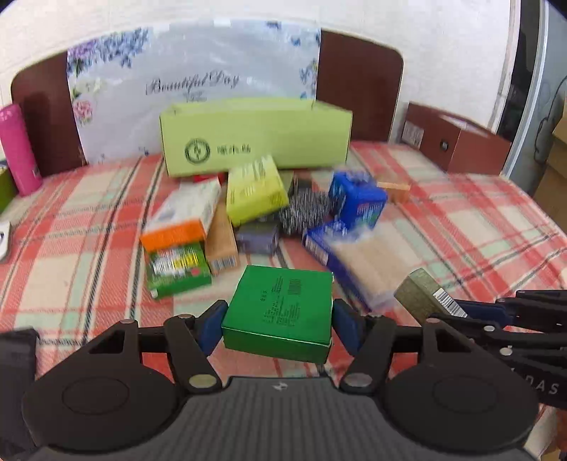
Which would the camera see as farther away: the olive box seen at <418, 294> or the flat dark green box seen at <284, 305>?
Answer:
It's the olive box.
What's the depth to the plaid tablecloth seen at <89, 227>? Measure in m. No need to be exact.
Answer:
It's roughly 0.28 m from the lens.
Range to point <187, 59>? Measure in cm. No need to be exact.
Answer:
36 cm.
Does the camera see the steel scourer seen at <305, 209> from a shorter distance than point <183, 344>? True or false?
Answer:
false
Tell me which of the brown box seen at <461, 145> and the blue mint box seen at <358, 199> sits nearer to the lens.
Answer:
The blue mint box sits closer.
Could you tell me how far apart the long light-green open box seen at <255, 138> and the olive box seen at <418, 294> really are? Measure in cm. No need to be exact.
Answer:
I'd say 28 cm.
